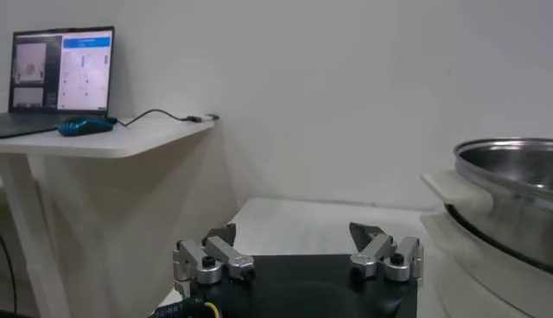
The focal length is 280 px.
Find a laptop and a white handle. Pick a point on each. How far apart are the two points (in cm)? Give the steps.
Laptop: at (60, 82), depth ≈ 78.4 cm
White handle: at (461, 194), depth ≈ 29.3 cm
Offset across the image ≈ 83.9 cm
Depth offset = 78.4 - 29.3 = 49.1 cm
Distance = √(offset across the image² + depth offset²) = √(83.9² + 49.1²) = 97.2 cm
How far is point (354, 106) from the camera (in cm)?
66.7
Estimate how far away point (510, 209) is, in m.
0.263
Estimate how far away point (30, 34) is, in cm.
82.6
